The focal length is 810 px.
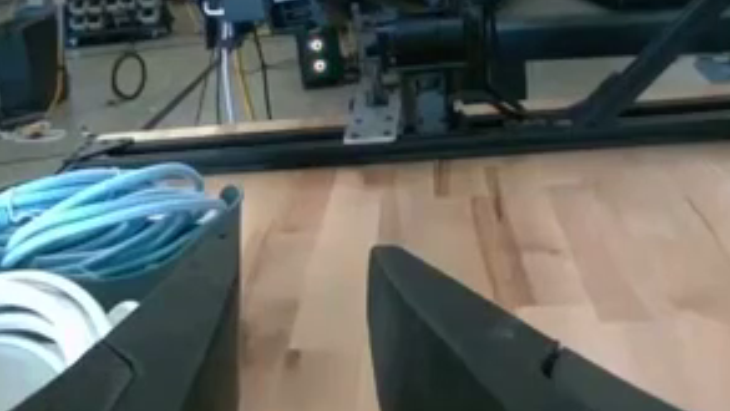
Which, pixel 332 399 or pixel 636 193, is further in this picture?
pixel 636 193

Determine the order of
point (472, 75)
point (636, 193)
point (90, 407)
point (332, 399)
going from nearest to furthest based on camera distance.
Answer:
point (90, 407) < point (332, 399) < point (636, 193) < point (472, 75)

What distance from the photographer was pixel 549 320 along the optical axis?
398 millimetres

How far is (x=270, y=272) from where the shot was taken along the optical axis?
46.6 cm

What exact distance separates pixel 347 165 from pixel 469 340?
51.3cm

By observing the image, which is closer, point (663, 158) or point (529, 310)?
point (529, 310)

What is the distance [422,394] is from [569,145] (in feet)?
1.658

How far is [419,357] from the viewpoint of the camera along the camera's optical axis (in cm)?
8.6

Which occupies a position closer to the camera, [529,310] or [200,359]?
[200,359]

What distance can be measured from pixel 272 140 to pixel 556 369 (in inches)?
22.46

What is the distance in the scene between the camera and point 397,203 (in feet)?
1.703

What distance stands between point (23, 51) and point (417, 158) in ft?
10.709

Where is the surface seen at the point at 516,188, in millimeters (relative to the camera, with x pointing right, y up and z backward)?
(91, 12, -521)

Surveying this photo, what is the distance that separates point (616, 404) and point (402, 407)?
2.9 cm

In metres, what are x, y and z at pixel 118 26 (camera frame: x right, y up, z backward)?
(-1.348, 0.980, -4.225)

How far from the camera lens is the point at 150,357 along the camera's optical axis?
0.236 feet

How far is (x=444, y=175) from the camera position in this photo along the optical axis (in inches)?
21.54

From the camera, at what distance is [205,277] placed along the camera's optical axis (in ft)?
0.303

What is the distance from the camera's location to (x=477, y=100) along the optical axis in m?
0.649

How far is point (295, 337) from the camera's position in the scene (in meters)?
0.414

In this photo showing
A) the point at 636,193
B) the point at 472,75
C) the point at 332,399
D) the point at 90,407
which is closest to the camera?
the point at 90,407

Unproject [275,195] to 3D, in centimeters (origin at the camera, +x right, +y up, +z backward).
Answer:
(-6.2, 0.7, -55.0)
